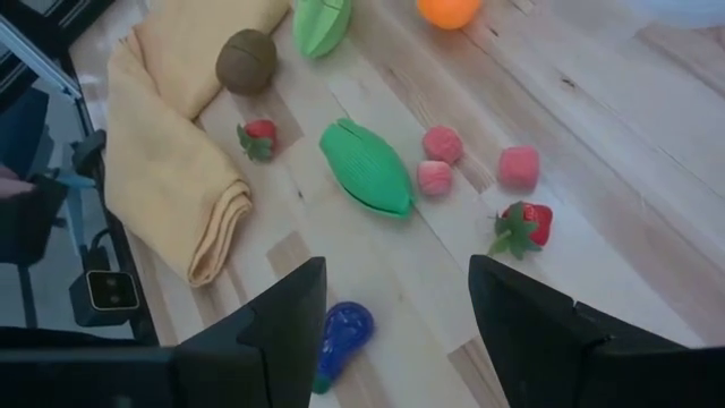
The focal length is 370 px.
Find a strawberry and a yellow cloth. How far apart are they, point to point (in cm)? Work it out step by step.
Strawberry: pixel (525, 221), depth: about 23.3 cm
Yellow cloth: pixel (177, 188), depth: about 36.6 cm
Gap across the image: about 28.9 cm
Depth gap = 36.6 - 23.3 = 13.3 cm
Distance = sqrt(gap across the image^2 + depth gap^2) = sqrt(28.9^2 + 13.3^2) = 31.8 cm
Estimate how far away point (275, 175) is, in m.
0.349
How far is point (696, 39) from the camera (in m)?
0.249
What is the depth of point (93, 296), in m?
0.326
